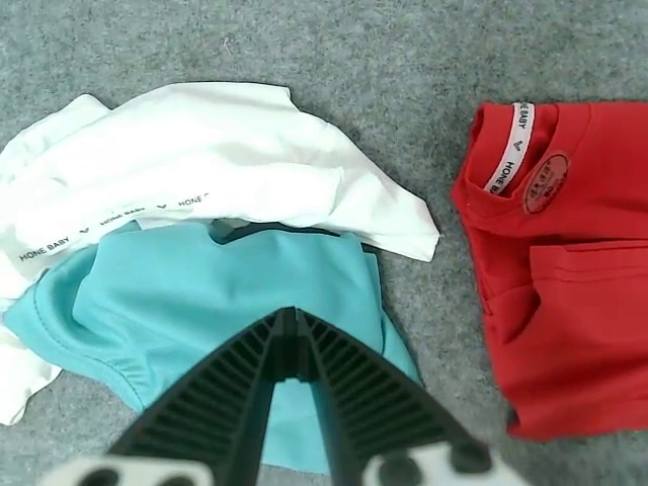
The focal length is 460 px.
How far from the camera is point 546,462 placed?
0.265m

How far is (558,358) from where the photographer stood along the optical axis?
25.0 cm

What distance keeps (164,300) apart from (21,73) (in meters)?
0.198

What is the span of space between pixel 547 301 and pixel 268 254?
15.1cm

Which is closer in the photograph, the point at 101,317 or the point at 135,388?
the point at 101,317

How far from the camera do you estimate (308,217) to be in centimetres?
24.0

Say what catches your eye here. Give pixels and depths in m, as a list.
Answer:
- white shirt (204, 172): 0.226 m
- pale neck tape (508, 149): 0.241 m
- teal shirt (224, 315): 0.219 m
- red shirt (577, 263): 0.245 m

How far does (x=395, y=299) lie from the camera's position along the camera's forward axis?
0.893 ft

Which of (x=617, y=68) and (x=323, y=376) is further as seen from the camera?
(x=617, y=68)

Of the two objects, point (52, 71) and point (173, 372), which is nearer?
point (173, 372)

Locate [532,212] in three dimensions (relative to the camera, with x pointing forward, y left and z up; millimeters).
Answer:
(245, -112, 17)

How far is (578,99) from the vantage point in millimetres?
264

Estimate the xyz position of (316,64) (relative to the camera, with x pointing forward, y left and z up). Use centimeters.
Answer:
(27.7, 0.3, 10.9)

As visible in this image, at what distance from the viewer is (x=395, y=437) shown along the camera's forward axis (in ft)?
0.274

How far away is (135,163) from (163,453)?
0.186 meters

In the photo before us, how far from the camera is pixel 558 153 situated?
242 mm

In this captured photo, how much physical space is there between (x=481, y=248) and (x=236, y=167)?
13.9 centimetres

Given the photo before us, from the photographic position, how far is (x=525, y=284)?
0.821 ft
